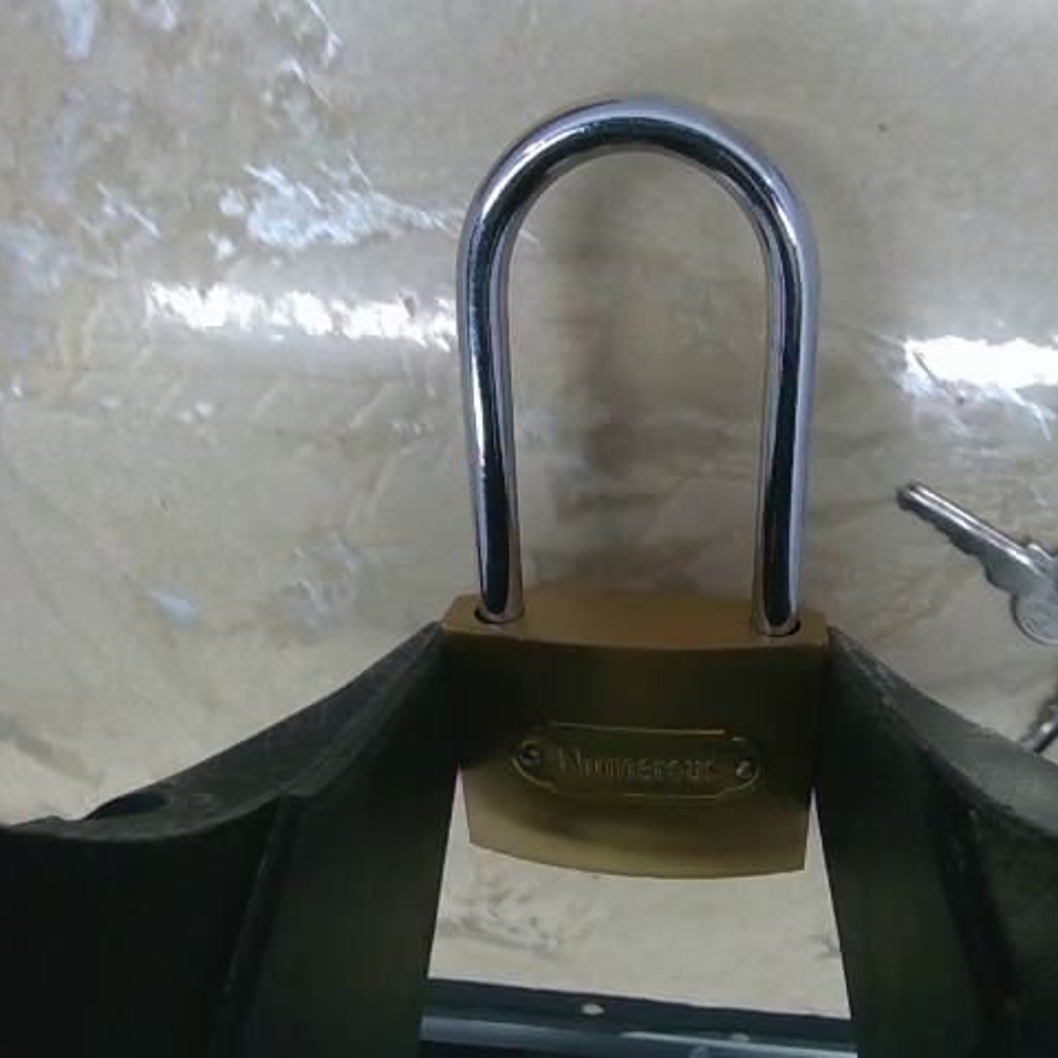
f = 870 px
From end to end, how long is the brass padlock at (640, 728)?
Answer:
Approx. 11.2 cm.
I'm about to grab the brass padlock at (640, 728). How wide is it?
Answer:
Approx. 4.6 cm.
Looking at this photo, what's the depth of the key at (1041, 583)?
Answer:
Approx. 14.6 cm.
camera to the brass padlock at (640, 728) distance pls
Answer:
Approx. 12.8 cm.
